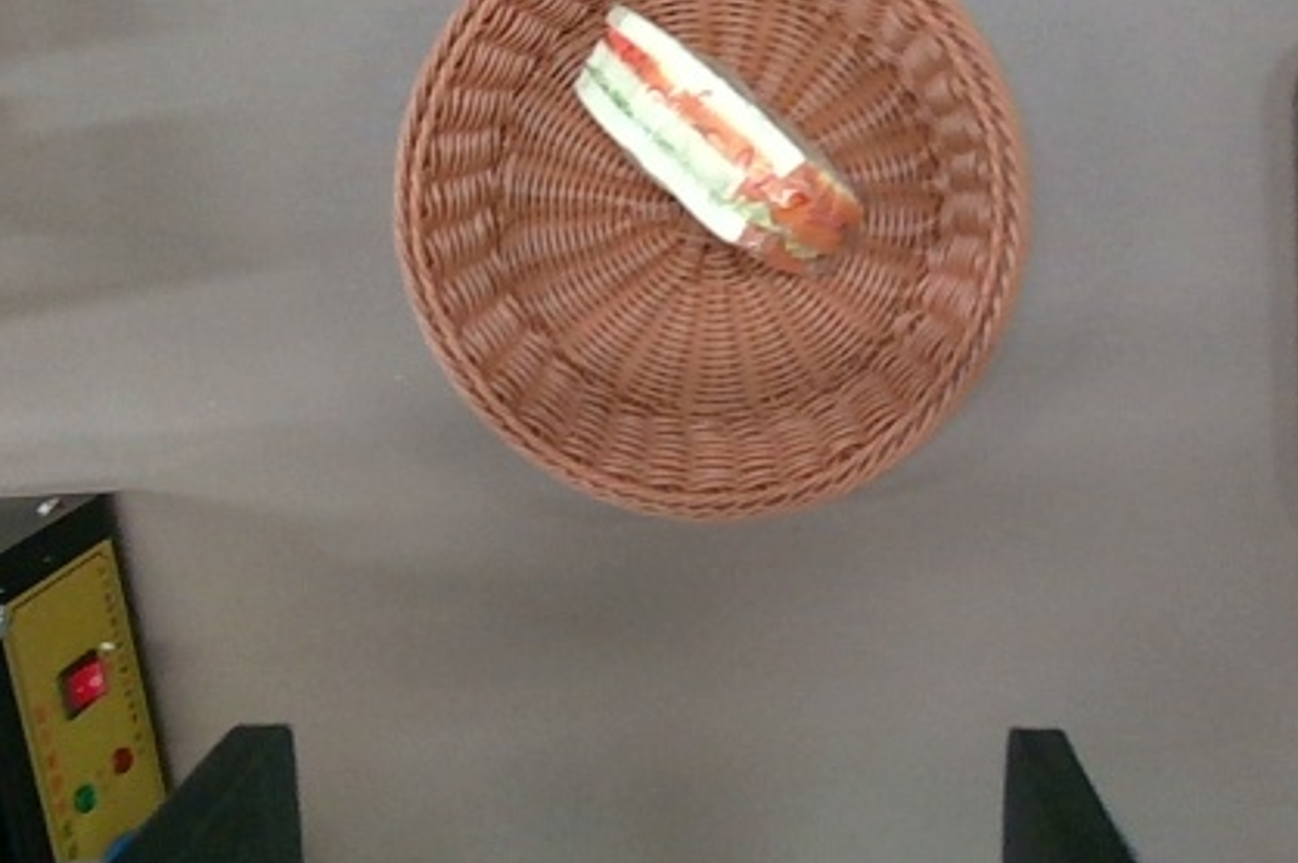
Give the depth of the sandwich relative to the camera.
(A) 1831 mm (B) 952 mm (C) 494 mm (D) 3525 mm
C
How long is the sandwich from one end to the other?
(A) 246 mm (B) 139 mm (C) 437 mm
B
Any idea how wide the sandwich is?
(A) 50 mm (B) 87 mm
A
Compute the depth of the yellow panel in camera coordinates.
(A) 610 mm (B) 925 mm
A
